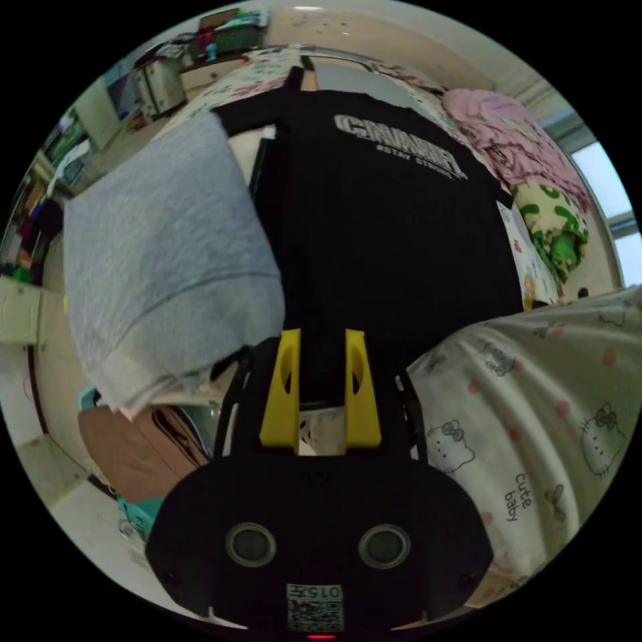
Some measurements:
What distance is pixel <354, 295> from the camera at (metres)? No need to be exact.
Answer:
approximately 0.25 m
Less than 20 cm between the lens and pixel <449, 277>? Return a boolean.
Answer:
false
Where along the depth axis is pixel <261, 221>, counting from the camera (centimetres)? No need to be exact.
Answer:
approximately 23 cm
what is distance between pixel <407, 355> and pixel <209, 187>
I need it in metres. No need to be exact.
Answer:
approximately 0.33 m
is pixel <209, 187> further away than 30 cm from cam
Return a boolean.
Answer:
false
